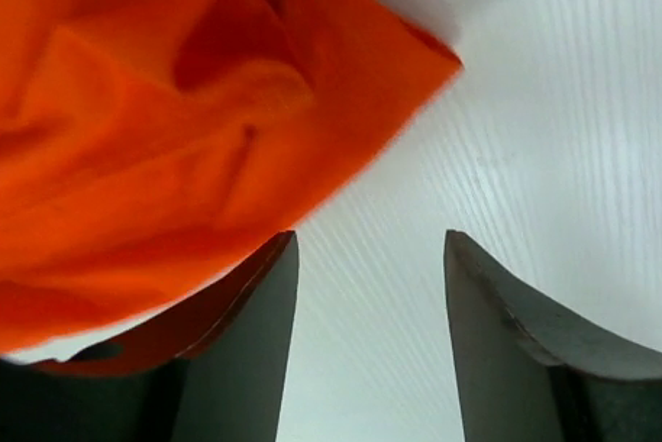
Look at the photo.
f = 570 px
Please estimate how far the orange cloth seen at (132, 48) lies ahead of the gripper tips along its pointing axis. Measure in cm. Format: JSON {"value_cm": 5.2}
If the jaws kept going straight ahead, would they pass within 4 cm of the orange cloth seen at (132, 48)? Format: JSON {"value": false}
